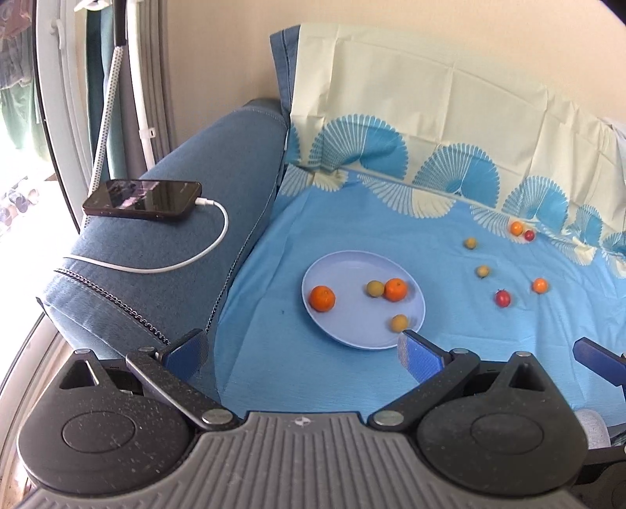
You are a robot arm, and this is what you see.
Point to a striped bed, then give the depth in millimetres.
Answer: Can't see any striped bed.
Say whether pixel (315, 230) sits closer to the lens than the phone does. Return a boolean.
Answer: False
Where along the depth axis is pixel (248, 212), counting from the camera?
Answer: 469 millimeters.
